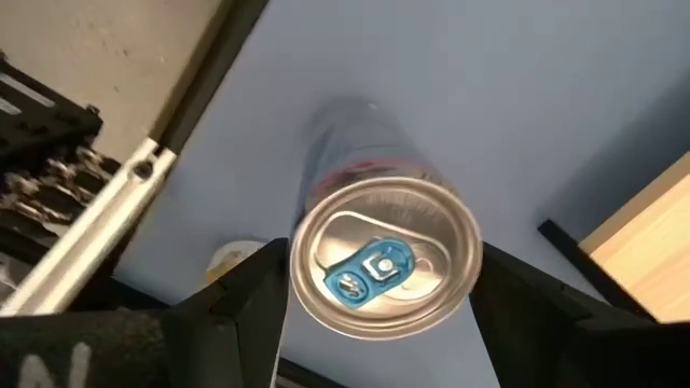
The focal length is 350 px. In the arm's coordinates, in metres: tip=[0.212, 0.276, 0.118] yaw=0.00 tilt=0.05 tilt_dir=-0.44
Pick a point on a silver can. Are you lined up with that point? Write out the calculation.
Silver can: at (384, 259)
Spot straight below the gripper: (383, 255)
Offset right in the picture ≈ -0.003 m
Offset up in the picture ≈ 0.010 m
Picture right, in the arm's axes = (cos(yaw), sin(yaw)) = (cos(0.00), sin(0.00)) = (1.000, 0.000)
Picture up, in the arm's axes = (-sin(yaw), cos(yaw)) = (0.000, 1.000)
Move = offset right × picture right + offset up × picture up = -0.003 × (1.000, 0.000) + 0.010 × (0.000, 1.000) = (-0.003, 0.010) m
Goal = tip + move = (0.212, 0.276) + (-0.003, 0.010) = (0.209, 0.286) m
Distance to move = √((-0.003)² + 0.010²) = 0.010 m
Lined up (within 0.02 m)? 0.010 < 0.02, so yes
